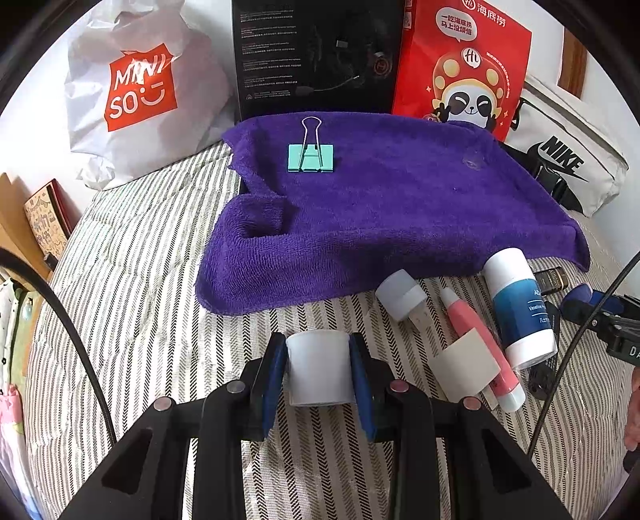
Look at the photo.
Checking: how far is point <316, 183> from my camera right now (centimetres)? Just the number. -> 20.1
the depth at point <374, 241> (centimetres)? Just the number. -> 12.2
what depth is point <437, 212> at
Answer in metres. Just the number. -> 0.185
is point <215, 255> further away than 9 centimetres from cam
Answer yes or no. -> yes
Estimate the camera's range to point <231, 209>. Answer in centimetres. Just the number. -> 13.0
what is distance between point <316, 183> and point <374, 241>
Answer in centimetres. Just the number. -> 10.5
